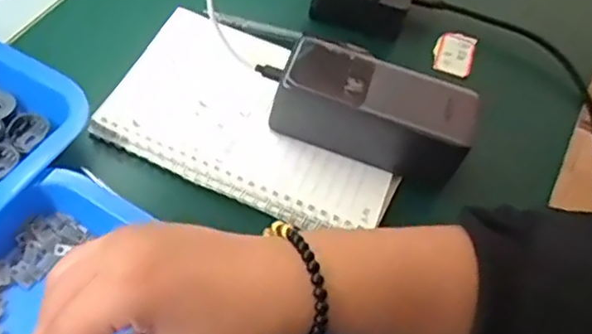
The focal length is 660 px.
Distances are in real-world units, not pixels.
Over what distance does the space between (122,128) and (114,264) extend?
0.185 m

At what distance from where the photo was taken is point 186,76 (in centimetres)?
47.3

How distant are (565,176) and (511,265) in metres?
1.188

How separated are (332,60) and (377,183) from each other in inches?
3.56

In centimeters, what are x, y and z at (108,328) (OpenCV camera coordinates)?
(-7.9, 6.8, 27.0)

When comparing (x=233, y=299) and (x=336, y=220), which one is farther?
(x=336, y=220)

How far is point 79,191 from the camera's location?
0.384m

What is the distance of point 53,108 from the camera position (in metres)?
0.421

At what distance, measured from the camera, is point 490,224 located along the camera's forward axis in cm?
37.4

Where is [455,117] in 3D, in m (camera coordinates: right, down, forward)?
(0.102, -0.032, 0.448)

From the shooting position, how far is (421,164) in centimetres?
45.4

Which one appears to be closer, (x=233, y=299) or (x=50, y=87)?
(x=233, y=299)

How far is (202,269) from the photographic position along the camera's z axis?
279 millimetres

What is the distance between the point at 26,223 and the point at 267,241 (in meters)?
0.164

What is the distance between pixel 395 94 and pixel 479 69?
0.158 meters

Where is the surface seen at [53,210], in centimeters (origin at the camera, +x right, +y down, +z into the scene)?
(-14.8, 2.6, 39.0)

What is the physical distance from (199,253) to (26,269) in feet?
0.485

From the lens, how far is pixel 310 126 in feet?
1.490

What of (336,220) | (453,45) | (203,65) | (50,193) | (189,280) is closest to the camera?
(189,280)

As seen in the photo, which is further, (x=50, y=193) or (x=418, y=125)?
(x=418, y=125)

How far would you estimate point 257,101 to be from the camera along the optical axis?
473 mm

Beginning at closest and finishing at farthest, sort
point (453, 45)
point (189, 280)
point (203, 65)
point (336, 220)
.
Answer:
point (189, 280) < point (336, 220) < point (203, 65) < point (453, 45)

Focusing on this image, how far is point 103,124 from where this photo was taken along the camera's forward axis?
0.436 m
